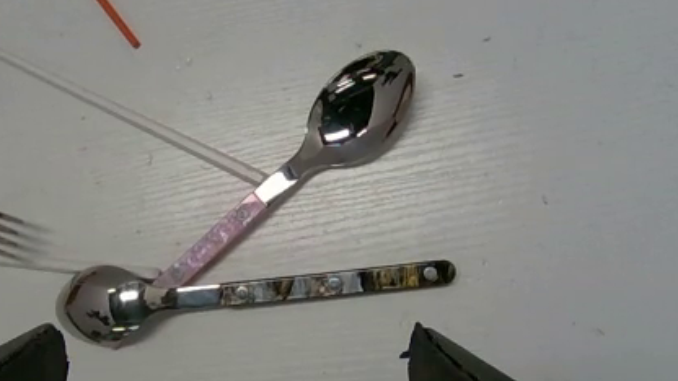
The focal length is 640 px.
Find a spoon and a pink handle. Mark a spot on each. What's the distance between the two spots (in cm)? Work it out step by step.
Spoon: pixel (108, 302), depth ≈ 33.3 cm
Pink handle: pixel (242, 215), depth ≈ 32.6 cm
Gap in the image plane ≈ 8.3 cm
Depth gap = 33.3 − 32.6 = 0.7 cm
Straight-line distance = √(gap in the image plane² + depth gap²) = √(8.3² + 0.7²) = 8.3 cm
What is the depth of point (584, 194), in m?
0.298
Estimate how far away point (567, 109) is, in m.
0.301
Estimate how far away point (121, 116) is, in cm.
34.8
